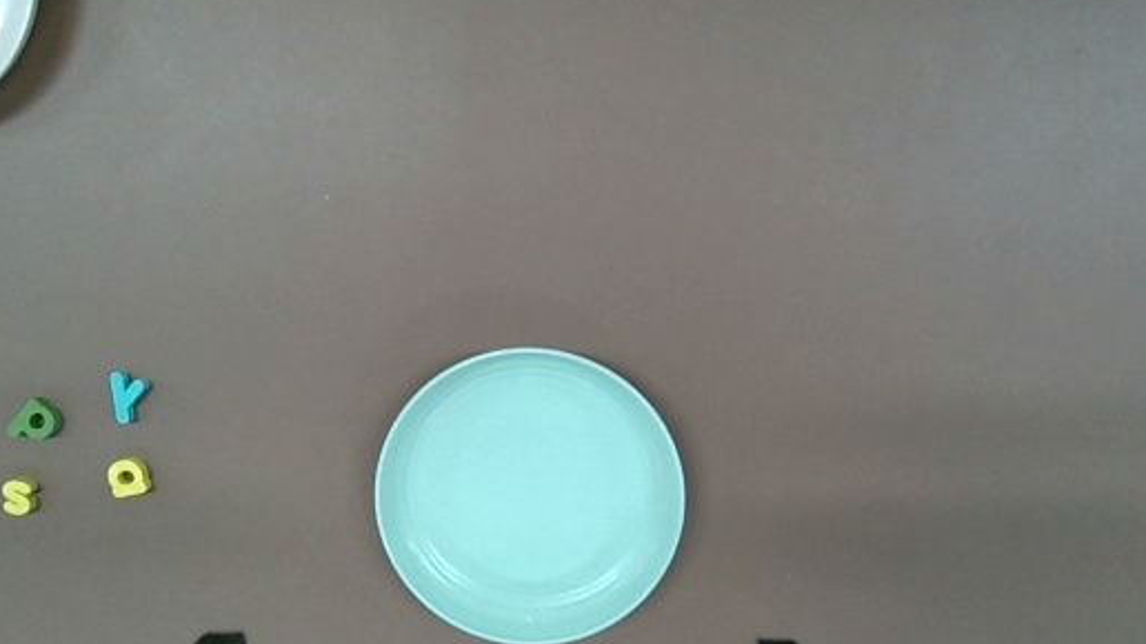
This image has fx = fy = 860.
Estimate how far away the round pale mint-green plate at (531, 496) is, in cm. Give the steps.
Real size ≈ 19.9 cm
Edges: (374, 496), (685, 496)
Apparent size = 685 − 374 = 311 px
Distance from the camera = focal length × real size ÷ apparent size = 860 × 19.9 ÷ 311 = 55.0 cm
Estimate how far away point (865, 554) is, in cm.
56.6
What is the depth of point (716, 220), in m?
0.539
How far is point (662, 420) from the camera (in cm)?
53.4
